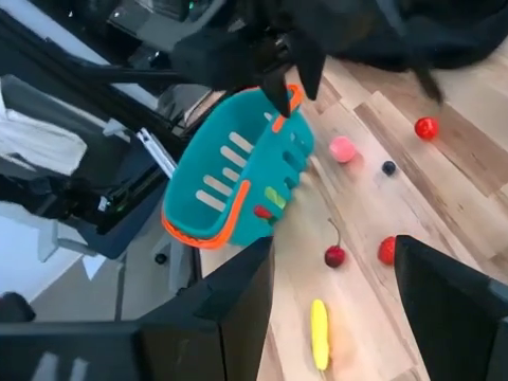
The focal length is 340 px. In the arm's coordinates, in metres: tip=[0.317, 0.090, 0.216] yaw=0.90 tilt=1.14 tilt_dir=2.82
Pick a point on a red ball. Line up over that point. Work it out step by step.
Red ball: pixel (428, 123)
Where the gripper would land: (499, 367)
Offset right in the image ≈ 0.008 m, after correcting for the viewing angle (in raw pixels, the point is left of the landing spot)
Offset up in the image ≈ 0.241 m
Image right, in the arm's axes = (cos(yaw), sin(yaw)) = (cos(0.90), sin(0.90)) = (0.622, 0.783)
Image up, in the arm's axes = (-sin(yaw), cos(yaw)) = (-0.783, 0.622)
Move = offset right × image right + offset up × image up = 0.008 × (0.622, 0.783) + 0.241 × (-0.783, 0.622) = (-0.184, 0.156) m
Target = tip + move = (0.317, 0.090) + (-0.184, 0.156) = (0.133, 0.246) m
Distance to move = √((-0.184)² + 0.156²) = 0.241 m
Lined up to begin with (within 0.02 m)? 0.241 ≥ 0.02, so no
